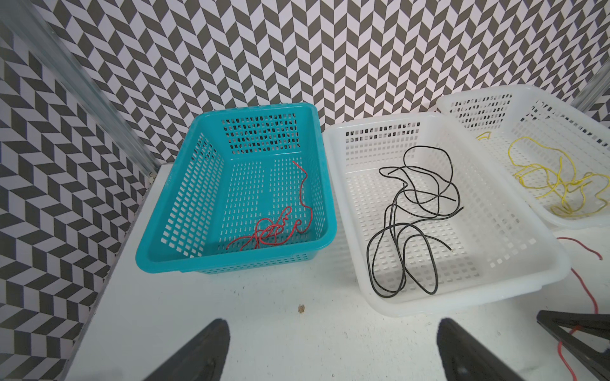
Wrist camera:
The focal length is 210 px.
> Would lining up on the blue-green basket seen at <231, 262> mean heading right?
nope
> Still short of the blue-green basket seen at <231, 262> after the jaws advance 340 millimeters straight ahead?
nope
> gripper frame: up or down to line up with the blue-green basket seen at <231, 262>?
down
